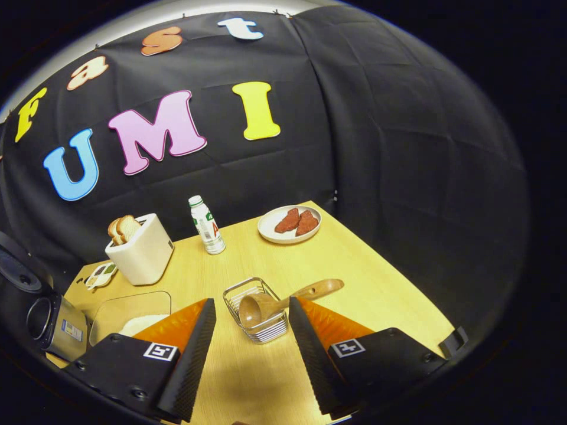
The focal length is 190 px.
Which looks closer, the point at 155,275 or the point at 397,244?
the point at 155,275

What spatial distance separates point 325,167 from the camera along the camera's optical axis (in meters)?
0.917

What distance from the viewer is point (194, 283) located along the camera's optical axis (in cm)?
42.3

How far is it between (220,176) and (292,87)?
58.0 centimetres

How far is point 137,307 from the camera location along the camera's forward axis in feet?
1.079

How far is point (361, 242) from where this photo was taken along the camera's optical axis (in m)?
0.470

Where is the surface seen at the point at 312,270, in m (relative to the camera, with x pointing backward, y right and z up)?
(-0.415, 0.071, -0.149)

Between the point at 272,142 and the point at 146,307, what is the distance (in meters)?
0.806

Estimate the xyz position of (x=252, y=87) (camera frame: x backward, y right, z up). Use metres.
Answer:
(-0.632, -0.099, 0.598)

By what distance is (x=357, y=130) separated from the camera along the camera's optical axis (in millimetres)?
744

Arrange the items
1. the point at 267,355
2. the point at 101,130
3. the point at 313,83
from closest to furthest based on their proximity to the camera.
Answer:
the point at 267,355, the point at 101,130, the point at 313,83

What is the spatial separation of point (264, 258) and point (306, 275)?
0.442 feet

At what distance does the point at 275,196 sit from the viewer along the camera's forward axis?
0.853 meters

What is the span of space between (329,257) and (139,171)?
2.425 feet

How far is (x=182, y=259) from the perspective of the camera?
1.729 ft

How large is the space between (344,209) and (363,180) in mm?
212

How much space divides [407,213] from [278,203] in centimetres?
60.3

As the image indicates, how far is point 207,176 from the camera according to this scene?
69.4 cm

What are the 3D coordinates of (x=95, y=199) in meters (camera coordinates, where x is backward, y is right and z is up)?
(-0.495, -0.761, 0.069)

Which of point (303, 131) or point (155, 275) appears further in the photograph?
point (303, 131)

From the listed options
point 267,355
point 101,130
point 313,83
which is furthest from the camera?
point 313,83

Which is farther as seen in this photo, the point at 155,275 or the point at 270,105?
the point at 270,105

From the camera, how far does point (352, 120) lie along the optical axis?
28.98 inches
